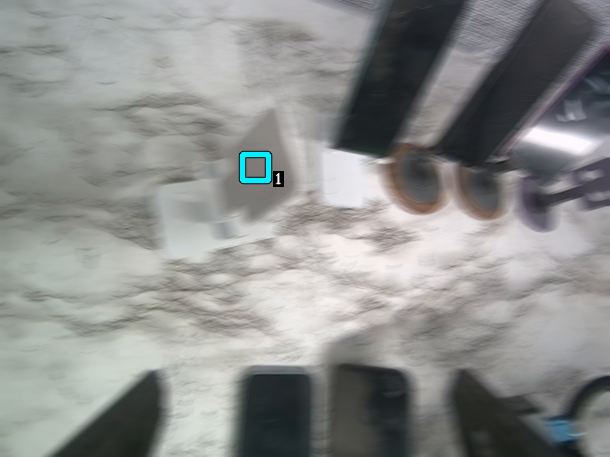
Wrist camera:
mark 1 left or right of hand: left
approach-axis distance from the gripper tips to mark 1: 14.9cm
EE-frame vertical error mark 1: 2.2cm up
